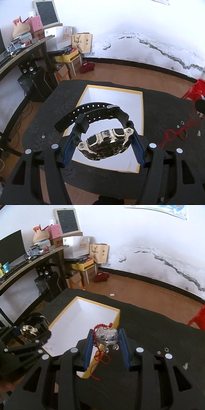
Estimate the camera's range to the box at pixel <83, 318>. Reply in plain English.

It's about 529 mm away.

Estimate the camera's range to the silver lock pendant at pixel <106, 336>. Reply in plain English.

It's about 116 mm away.

Estimate the camera's range to pixel <101, 333>. Reply in plain English.

It's about 119 mm away.

Estimate the camera's range to pixel <111, 232>. Reply in plain English.

It's about 1230 mm away.

Estimate the camera's range to pixel <187, 337>. Reply in plain English.

It's about 368 mm away.

Estimate the camera's range to pixel <26, 312>. Reply in plain English.

It's about 1172 mm away.

